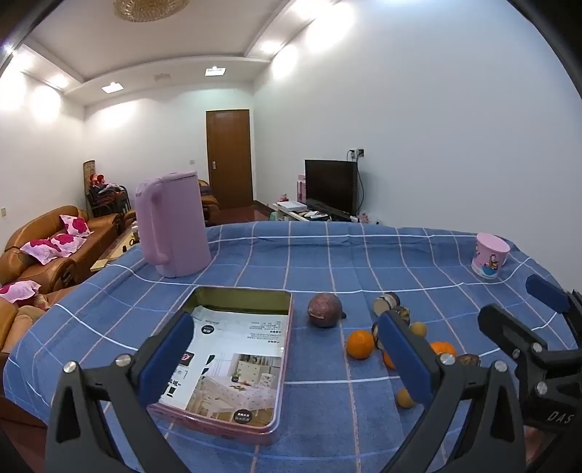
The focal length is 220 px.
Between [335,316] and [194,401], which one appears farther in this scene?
[335,316]

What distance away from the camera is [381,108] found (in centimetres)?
129.5

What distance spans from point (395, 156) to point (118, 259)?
163.5cm

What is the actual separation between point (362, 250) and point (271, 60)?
12.574ft

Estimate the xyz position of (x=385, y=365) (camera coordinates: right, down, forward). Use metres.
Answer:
(0.122, 0.141, 0.221)

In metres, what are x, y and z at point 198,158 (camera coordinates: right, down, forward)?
(-1.664, -1.745, 3.796)

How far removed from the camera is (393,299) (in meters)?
0.300

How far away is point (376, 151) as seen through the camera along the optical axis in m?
1.492

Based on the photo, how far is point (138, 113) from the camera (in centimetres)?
295.1

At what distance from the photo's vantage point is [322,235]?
0.518 metres

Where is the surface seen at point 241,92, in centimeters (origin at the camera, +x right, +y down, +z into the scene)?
(-88.2, -318.7, 365.1)

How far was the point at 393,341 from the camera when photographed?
3.39 inches

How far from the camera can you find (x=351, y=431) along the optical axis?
0.494ft

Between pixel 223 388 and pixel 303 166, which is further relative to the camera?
pixel 303 166

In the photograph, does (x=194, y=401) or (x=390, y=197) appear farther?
(x=390, y=197)

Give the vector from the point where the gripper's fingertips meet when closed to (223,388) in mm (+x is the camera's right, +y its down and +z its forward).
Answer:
(-68, 118, 73)

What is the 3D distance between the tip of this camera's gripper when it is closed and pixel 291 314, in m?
0.146

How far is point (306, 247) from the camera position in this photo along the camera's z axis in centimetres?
51.0

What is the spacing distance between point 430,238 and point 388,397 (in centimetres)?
43.4

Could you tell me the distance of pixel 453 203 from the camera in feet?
3.269

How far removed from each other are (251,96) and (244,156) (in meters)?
1.339

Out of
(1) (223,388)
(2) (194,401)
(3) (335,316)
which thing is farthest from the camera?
(3) (335,316)

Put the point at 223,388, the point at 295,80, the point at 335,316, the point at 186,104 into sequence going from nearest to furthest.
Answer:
the point at 223,388, the point at 335,316, the point at 295,80, the point at 186,104

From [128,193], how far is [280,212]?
10.267 ft

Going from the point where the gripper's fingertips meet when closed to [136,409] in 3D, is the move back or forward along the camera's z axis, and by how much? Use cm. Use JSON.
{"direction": "back", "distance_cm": 8.9}

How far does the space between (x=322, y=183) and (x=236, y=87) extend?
11.034ft

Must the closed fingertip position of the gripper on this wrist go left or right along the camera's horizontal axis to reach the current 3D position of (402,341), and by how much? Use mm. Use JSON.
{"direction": "right", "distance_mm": 50}
